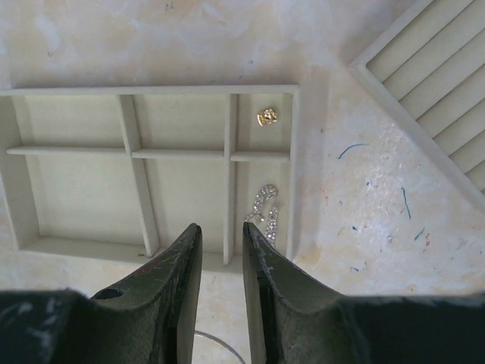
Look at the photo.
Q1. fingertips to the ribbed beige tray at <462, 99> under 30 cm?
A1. Yes

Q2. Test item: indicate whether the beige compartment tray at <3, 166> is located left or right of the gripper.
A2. Left

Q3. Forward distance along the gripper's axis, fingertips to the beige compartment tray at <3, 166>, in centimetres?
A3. About 9.5 cm

